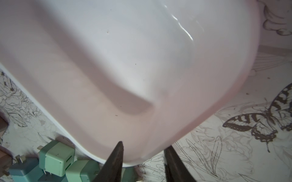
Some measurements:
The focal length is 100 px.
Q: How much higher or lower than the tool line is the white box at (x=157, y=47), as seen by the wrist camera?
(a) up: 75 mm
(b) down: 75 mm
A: a
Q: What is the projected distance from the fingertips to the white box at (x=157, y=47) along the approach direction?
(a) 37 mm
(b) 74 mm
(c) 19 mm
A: b
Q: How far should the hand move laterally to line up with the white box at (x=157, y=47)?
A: right: 16 mm
